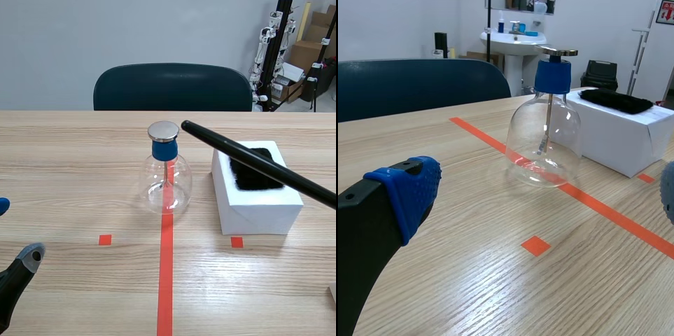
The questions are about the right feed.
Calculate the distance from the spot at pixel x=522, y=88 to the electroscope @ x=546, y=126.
~241.8 centimetres

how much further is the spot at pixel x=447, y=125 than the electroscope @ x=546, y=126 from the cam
~20.3 centimetres

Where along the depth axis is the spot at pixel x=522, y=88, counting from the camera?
~260.5 centimetres

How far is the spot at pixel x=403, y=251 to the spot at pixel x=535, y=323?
~12.8 centimetres

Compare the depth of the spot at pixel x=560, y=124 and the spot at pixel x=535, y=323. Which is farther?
The spot at pixel x=560, y=124

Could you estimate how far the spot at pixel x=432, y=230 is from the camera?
~27.0 centimetres

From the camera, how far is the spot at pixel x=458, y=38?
~251.4 centimetres

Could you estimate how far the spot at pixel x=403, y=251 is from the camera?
~24.6 centimetres

